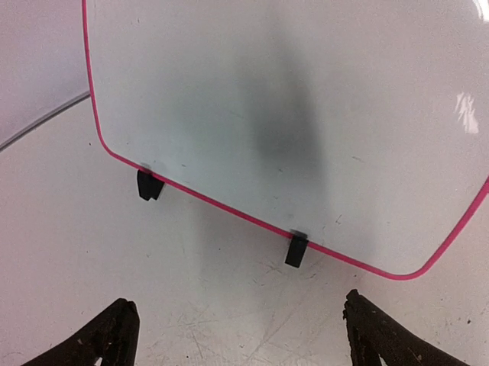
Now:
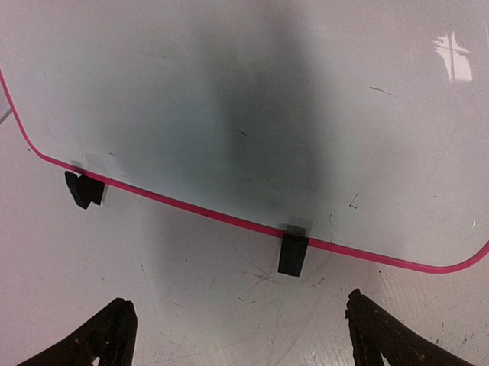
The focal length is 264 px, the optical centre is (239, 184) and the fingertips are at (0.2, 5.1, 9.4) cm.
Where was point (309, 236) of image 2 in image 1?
[309, 239]
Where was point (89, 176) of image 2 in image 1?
[154, 176]
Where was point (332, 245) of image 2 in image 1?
[323, 248]
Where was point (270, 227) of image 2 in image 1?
[284, 230]
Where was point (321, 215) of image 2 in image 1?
[317, 226]
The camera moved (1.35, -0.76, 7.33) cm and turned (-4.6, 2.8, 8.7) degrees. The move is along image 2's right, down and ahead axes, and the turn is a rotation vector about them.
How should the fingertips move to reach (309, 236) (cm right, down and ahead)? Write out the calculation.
In image 1: (309, 239)
Lens distortion: small
Without the rotation = (309, 239) rotated by (4.6, -2.8, -8.7) degrees = (300, 207)
Parallax in y = 207 - 236 = -29 px
Pixels from centre = 207 - 184 = 23 px
Depth = (focal length · move down - pixels from centre · move ahead) / parallax = (264 · (-0.76) - 23 · 7.33) / (-29) = (-200.64 - 168.59) / (-29) = -369.23 / (-29) = 12.7 cm
Right of the camera ≈ 3.6 cm
Down from the camera ≈ 2.6 cm
From the fingertips = (right, down, depth) - fingertips = (3.6, 2.6, 12.7) - (0.2, 5.1, 9.4) = (3.4, -2.5, 3.3) cm
If I closed now, would that point be between the fingertips? no
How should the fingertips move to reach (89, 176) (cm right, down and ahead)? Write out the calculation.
In image 1: (154, 176)
Lens distortion: too large to triangulate
Depth ≈ 17.4 cm
Right of the camera ≈ -11.1 cm
Down from the camera ≈ -0.6 cm
From the fingertips = (right, down, depth) - fingertips = (-11.1, -0.6, 17.4) - (0.2, 5.1, 9.4) = (-11.3, -5.7, 8.0) cm
If I closed now, would that point be between the fingertips? no
